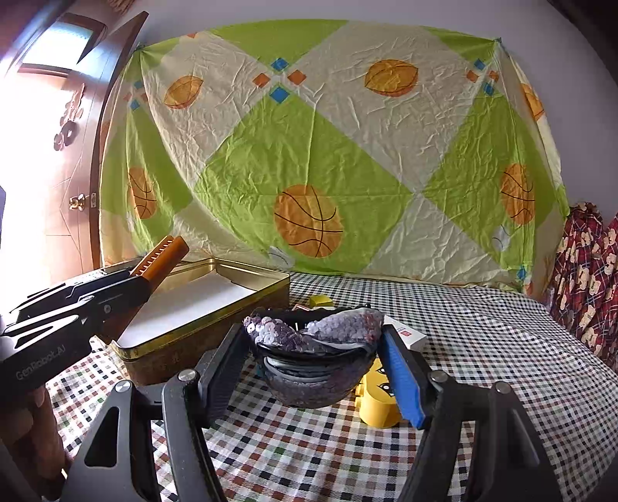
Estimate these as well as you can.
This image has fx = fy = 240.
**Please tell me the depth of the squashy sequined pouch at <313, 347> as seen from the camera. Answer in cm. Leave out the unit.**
9.7

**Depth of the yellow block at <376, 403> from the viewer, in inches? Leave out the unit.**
6.0

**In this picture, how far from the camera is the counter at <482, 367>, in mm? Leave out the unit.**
216

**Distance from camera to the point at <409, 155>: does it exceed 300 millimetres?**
yes

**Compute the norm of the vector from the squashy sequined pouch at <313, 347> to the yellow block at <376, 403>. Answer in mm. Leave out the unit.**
100

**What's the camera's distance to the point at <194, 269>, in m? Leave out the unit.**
0.421

